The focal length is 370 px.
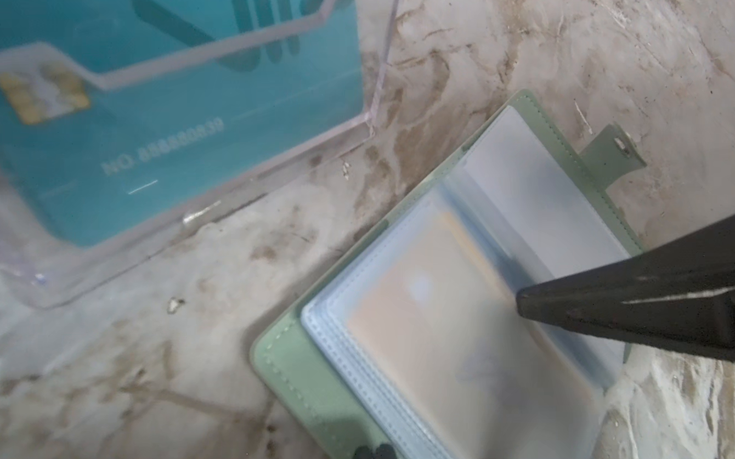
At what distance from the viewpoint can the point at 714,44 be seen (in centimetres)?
31.6

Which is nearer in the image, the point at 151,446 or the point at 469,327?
the point at 151,446

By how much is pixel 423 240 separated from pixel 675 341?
8.3cm

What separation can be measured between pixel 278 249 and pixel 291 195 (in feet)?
0.055

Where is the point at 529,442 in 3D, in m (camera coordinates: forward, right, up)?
(0.110, 0.050, -0.062)

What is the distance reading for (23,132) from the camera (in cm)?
6.8

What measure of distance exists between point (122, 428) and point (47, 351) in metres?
0.022

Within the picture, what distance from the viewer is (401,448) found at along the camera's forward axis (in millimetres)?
96

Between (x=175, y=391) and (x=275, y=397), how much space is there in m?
0.023

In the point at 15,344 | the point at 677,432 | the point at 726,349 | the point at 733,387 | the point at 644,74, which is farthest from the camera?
the point at 644,74

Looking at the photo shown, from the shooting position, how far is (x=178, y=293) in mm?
93

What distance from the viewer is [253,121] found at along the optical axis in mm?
98

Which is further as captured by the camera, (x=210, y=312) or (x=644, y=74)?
(x=644, y=74)

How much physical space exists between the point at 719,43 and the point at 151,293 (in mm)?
448

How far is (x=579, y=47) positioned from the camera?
218mm

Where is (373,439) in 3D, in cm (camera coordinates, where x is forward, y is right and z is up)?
(9.6, 0.2, -5.3)

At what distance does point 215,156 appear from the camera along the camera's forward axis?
0.308 feet

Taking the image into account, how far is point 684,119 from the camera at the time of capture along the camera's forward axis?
0.814 ft

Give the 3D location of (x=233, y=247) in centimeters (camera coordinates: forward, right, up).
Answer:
(10.3, -3.7, -0.5)

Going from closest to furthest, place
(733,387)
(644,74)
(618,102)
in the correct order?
(733,387), (618,102), (644,74)

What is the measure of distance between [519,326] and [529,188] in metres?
0.054

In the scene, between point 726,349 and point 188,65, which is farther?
point 726,349

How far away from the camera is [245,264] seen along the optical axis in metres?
0.102
